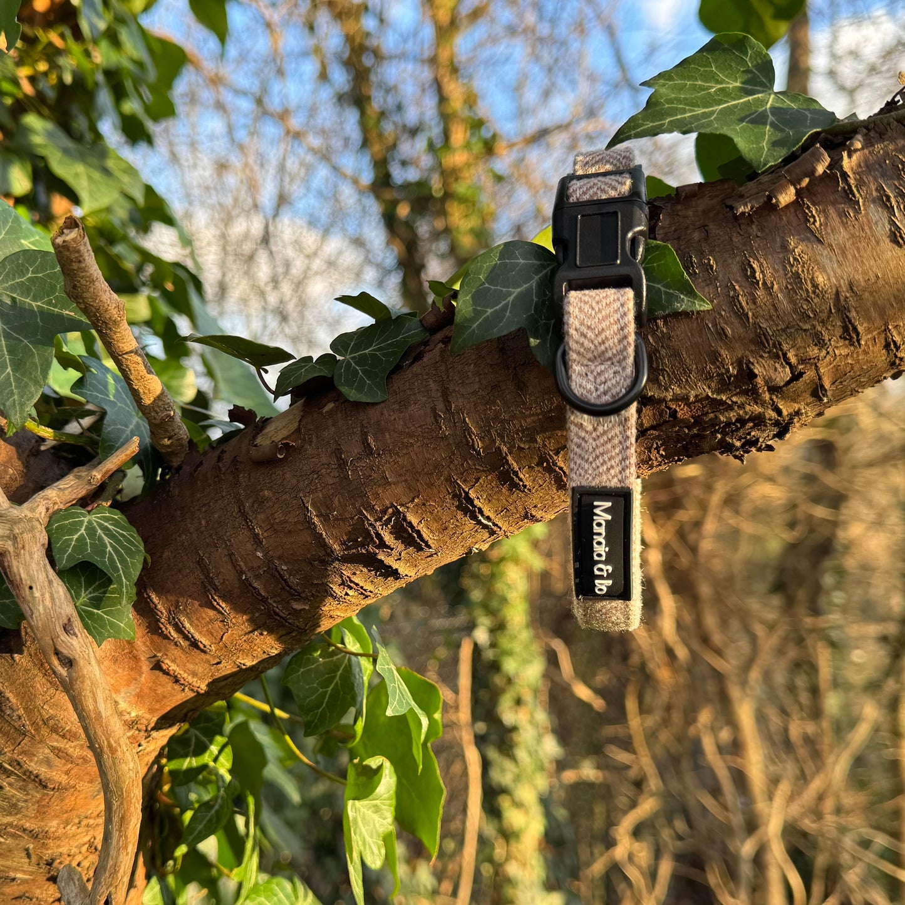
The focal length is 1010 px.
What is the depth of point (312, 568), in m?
0.361
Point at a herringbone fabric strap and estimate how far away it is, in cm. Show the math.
Pixel: (603, 382)
Endpoints: (595, 151), (610, 629)
Apparent size = sqrt((610 - 595)**2 + (629 - 151)**2) = 478 px
Actual size ~ 14.4 cm
Depth = focal length * actual size / apparent size = 1010 * 14.4 / 478 = 30.4 cm
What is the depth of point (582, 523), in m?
0.312
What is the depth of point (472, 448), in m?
0.333
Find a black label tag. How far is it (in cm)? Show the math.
Pixel: (602, 542)
Endpoints: (600, 488), (604, 596)
Apparent size = sqrt((604 - 600)**2 + (596 - 488)**2) = 108 px
Actual size ~ 3.4 cm
Depth = focal length * actual size / apparent size = 1010 * 3.4 / 108 = 31.8 cm
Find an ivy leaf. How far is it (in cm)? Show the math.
Pixel: (729, 103)
Endpoints: (642, 82), (835, 115)
Apparent size = sqrt((835 - 642)**2 + (115 - 82)**2) = 196 px
Actual size ~ 6.6 cm
Depth = focal length * actual size / apparent size = 1010 * 6.6 / 196 = 34.0 cm
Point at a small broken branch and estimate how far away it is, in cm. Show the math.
Pixel: (118, 337)
Endpoints: (60, 227), (181, 461)
Apparent size = sqrt((181 - 60)**2 + (461 - 227)**2) = 263 px
Actual size ~ 9.0 cm
Depth = focal length * actual size / apparent size = 1010 * 9.0 / 263 = 34.6 cm
